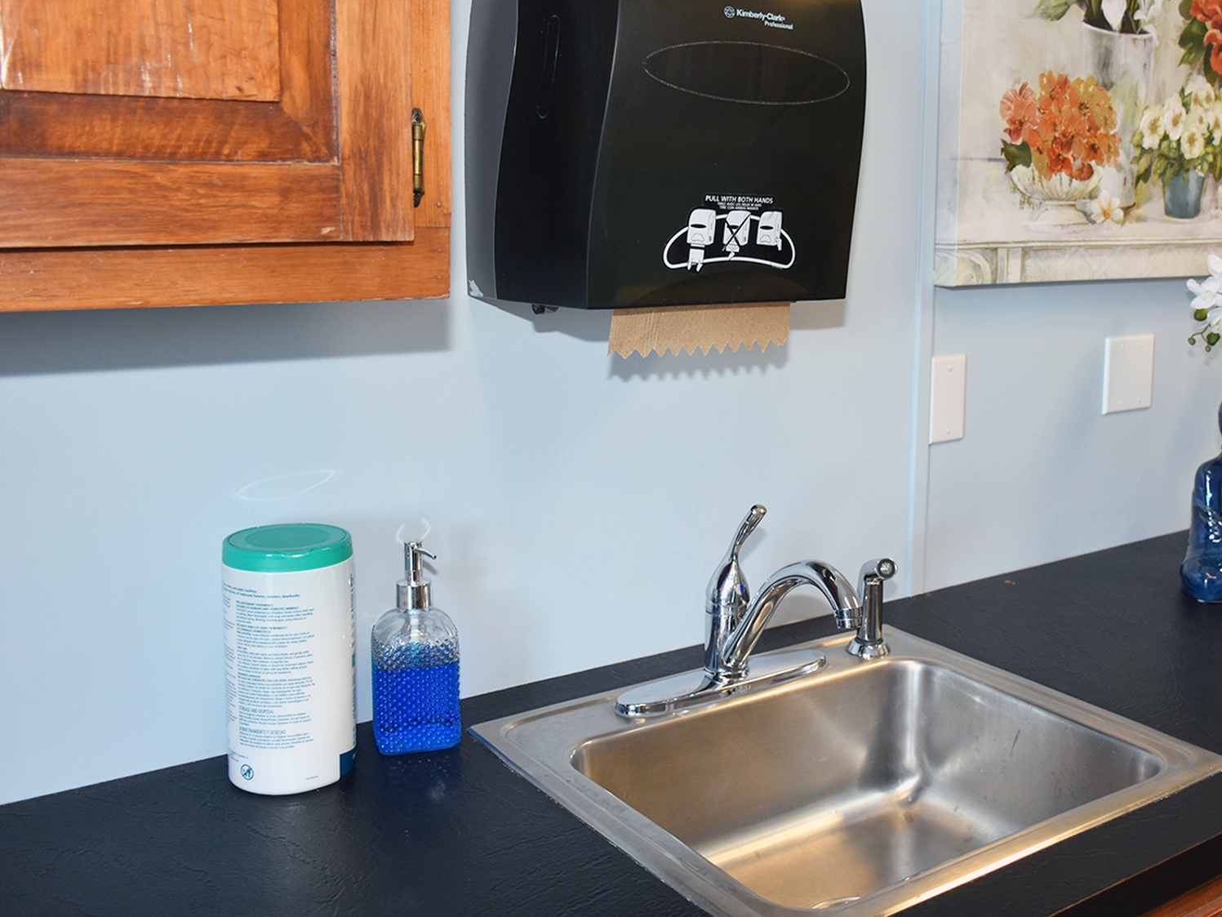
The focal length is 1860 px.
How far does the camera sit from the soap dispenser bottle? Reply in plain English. From the lens, the soap dispenser bottle is about 1.58 m away.
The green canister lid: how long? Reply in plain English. Tip to tip, the green canister lid measures about 0.10 m.
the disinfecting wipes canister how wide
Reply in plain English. To grasp the disinfecting wipes canister, the gripper must open about 0.10 m.
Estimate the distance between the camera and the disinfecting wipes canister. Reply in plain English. The depth of the disinfecting wipes canister is 1.46 m.
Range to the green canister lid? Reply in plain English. Looking through the camera, the green canister lid is about 1.46 m away.
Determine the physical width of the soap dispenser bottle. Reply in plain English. The physical width of the soap dispenser bottle comes out to 0.07 m.
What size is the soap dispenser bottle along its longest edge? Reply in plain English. The real-world length of the soap dispenser bottle comes to approximately 0.18 m.
